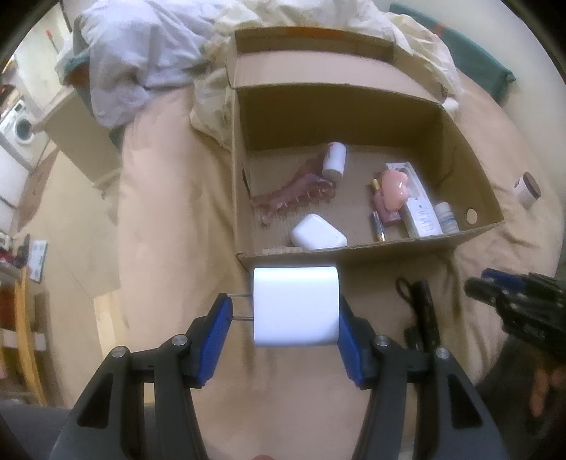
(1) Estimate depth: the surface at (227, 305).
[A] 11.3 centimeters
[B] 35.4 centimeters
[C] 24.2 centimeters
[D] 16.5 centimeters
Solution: A
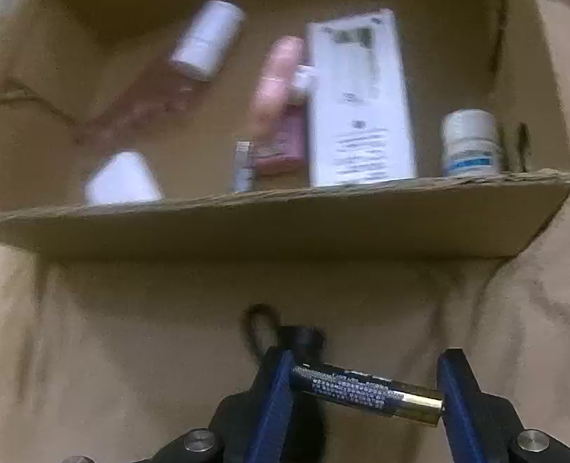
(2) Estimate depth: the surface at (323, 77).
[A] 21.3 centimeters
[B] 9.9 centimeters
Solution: A
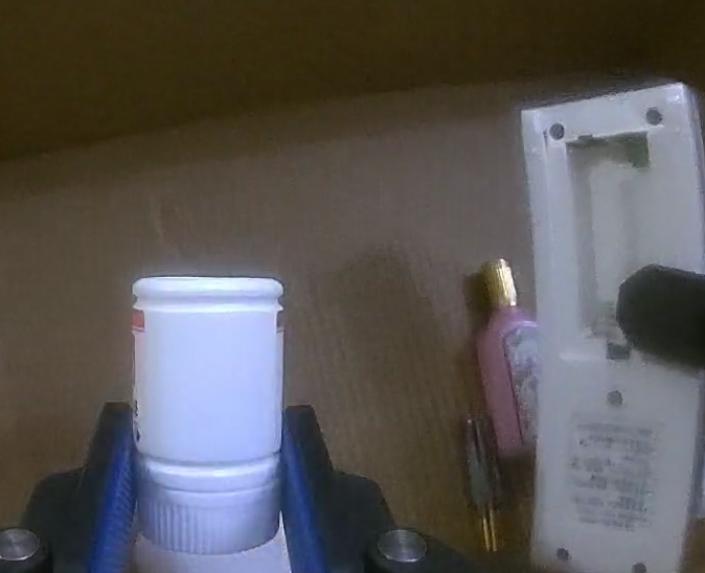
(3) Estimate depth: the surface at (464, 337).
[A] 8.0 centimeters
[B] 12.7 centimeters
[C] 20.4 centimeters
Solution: C
